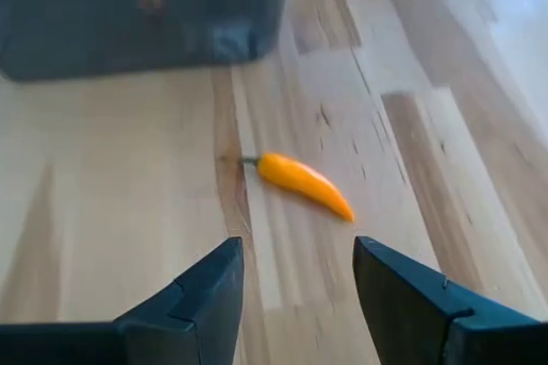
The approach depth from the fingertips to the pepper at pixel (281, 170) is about 7 centimeters.
